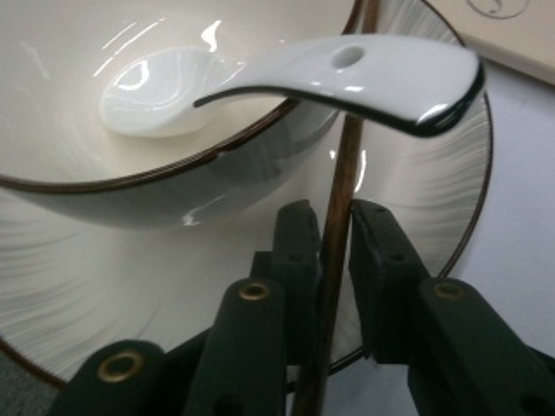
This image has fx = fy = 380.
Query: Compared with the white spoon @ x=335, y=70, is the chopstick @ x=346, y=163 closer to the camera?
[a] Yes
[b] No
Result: [b]
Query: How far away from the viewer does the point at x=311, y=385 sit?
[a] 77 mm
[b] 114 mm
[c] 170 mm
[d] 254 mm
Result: [a]
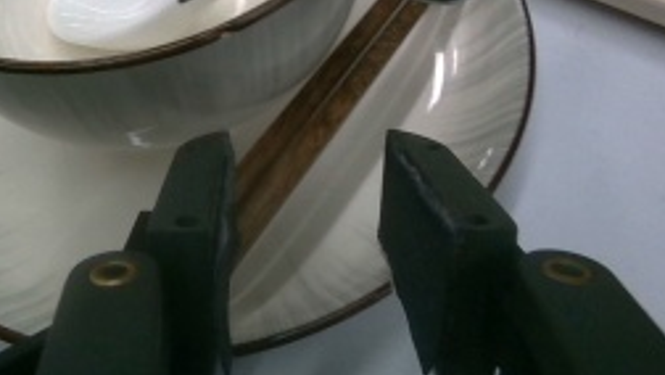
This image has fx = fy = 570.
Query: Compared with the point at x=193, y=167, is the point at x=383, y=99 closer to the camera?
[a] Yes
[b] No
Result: [b]
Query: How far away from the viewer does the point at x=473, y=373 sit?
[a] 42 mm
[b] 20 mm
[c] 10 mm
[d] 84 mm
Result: [d]
